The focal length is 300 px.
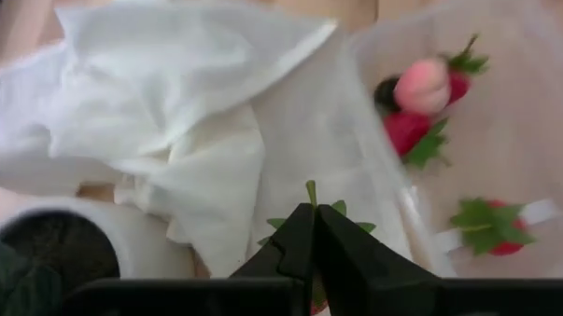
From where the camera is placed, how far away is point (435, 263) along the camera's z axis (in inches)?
7.68

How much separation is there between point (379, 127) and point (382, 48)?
0.227 ft

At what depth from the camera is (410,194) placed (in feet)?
0.688

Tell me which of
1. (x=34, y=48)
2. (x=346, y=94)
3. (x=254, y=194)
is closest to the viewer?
(x=254, y=194)

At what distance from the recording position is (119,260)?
6.08 inches

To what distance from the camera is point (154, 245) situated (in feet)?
0.573

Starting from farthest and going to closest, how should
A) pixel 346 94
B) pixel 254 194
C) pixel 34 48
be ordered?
1. pixel 34 48
2. pixel 346 94
3. pixel 254 194

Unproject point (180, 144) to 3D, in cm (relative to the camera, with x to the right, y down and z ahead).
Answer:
(-5.9, -0.8, 17.8)

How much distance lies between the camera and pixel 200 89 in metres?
0.194

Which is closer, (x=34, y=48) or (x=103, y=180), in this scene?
(x=103, y=180)

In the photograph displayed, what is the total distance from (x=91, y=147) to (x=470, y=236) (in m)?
0.244

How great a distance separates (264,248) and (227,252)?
105 mm

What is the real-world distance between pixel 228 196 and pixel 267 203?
0.178ft

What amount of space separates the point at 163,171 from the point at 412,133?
5.88 inches

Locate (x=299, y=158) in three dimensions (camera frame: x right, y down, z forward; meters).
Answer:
(0.013, 0.000, 0.226)

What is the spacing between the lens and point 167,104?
19.0 cm

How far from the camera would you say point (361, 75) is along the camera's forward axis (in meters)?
0.238

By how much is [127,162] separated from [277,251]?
14.3 cm

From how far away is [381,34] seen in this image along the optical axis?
0.807ft

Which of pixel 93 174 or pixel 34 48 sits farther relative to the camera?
pixel 34 48

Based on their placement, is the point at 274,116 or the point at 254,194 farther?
the point at 274,116

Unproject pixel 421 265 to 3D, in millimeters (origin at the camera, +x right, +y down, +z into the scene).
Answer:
(93, 71, 196)

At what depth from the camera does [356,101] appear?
0.762 ft
